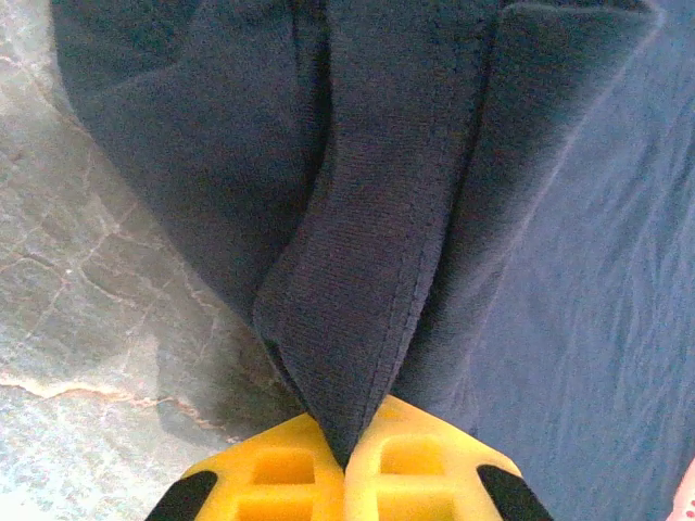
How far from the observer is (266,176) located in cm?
12.7

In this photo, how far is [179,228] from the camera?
0.12m

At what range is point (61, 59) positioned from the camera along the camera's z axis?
10.4 cm

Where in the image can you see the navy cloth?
(369, 272)

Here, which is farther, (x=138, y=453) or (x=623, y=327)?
(x=623, y=327)

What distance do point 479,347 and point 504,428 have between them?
68mm

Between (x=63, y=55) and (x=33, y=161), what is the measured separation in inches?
1.06

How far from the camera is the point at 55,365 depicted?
0.12 meters

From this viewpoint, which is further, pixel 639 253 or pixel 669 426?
pixel 669 426

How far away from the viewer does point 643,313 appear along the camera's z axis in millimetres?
357

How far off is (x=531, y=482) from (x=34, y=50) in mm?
347

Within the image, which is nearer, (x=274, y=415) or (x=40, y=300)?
(x=40, y=300)

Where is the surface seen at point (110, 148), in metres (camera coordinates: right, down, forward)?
(-0.062, -0.030, 0.113)

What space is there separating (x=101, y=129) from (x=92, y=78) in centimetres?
1.2

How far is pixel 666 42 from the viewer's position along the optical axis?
29.0 cm

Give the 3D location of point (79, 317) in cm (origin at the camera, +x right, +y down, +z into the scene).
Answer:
(-7.3, 1.5, 11.7)

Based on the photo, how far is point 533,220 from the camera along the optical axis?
0.776 feet

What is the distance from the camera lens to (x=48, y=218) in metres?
0.11
